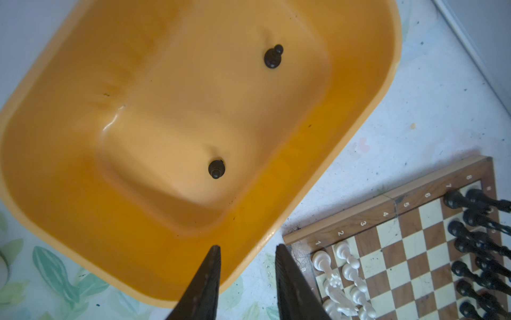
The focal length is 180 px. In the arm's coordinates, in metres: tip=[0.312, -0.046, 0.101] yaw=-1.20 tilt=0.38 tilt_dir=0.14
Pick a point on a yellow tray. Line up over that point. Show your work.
Yellow tray: at (82, 194)
Spot straight below the gripper: (239, 200)
Error right in the picture ≈ -0.123 m
Error up in the picture ≈ 0.018 m
Picture right, in the arm's axes = (cos(yaw), sin(yaw)) = (cos(-1.20), sin(-1.20)) = (0.362, -0.932)
Picture up, in the arm's axes = (-sin(yaw), cos(yaw)) = (0.932, 0.362)
Move = error right · picture right + error up · picture up = -0.123 · (0.362, -0.932) + 0.018 · (0.932, 0.362) = (-0.028, 0.121) m
Goal = tip + move = (0.312, -0.046) + (-0.028, 0.121) = (0.284, 0.075) m
Length of the move = √((-0.028)² + 0.121²) = 0.124 m
Lined up before the move (within 0.02 m)? 0.124 ≥ 0.02, so no
